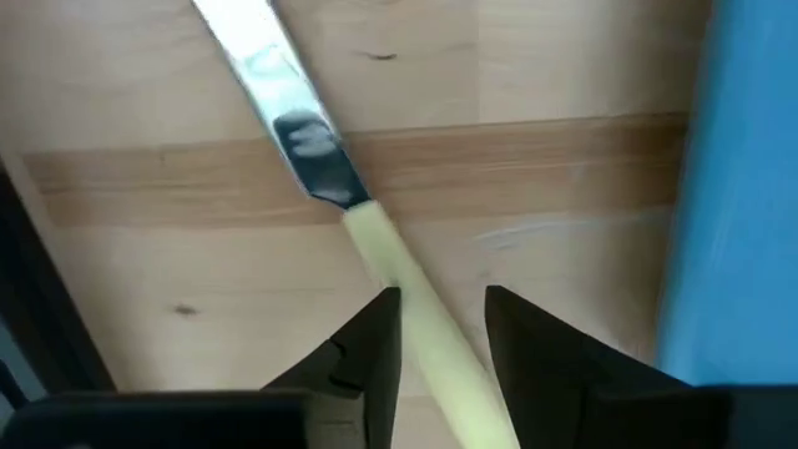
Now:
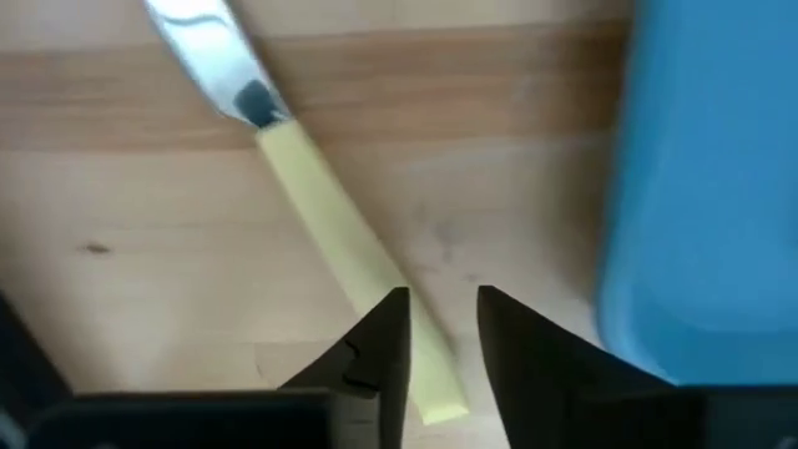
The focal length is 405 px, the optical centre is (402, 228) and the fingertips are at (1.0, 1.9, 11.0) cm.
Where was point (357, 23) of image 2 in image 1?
[435, 118]
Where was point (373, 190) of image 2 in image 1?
[440, 259]
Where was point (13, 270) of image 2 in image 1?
[104, 331]
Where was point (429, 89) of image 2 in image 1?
[495, 172]
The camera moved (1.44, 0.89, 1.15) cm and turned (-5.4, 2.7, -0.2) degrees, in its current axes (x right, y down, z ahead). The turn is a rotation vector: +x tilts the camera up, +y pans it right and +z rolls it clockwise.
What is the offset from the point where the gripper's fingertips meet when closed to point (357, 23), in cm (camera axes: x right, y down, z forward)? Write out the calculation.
In image 1: (435, 118)
Lens distortion: small
With the camera's turn undone = (435, 118) rotated by (5.4, -2.7, 0.2) degrees = (417, 76)
Shift in x = 417 - 357 = 60 px
Pixels from centre = 417 - 402 = 15 px
Depth = (focal length * move right - pixels from centre * move ahead) / shift = (405 * 1.44 - 15 * 1.15) / 60 = (583.2 - 17.25) / 60 = 565.95 / 60 = 9.4 cm
Right of the camera = (x - centre x) * depth / focal length = (357 - 402) * 9.4 / 405 = -1.0 cm
Down from the camera = (y - centre y) * depth / focal length = (23 - 228) * 9.4 / 405 = -4.8 cm
From the fingertips = (right, down, depth) - fingertips = (-1.0, -4.8, 9.4) - (1.0, 1.9, 11.0) = (-2.0, -6.7, -1.6) cm
Between the fingers? no
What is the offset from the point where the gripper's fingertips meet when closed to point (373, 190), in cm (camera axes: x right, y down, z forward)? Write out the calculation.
In image 1: (440, 259)
Lens distortion: small
With the camera's turn undone = (440, 259) rotated by (5.4, -2.7, 0.2) degrees = (421, 221)
Shift in x = 421 - 373 = 48 px
Pixels from centre = 421 - 402 = 19 px
Depth = (focal length * move right - pixels from centre * move ahead) / shift = (405 * 1.44 - 19 * 1.15) / 48 = (583.2 - 21.85) / 48 = 561.35 / 48 = 11.7 cm
Right of the camera = (x - centre x) * depth / focal length = (373 - 402) * 11.7 / 405 = -0.8 cm
Down from the camera = (y - centre y) * depth / focal length = (190 - 228) * 11.7 / 405 = -1.1 cm
From the fingertips = (right, down, depth) - fingertips = (-0.8, -1.1, 11.7) - (1.0, 1.9, 11.0) = (-1.8, -3.0, 0.7) cm
Between the fingers? no
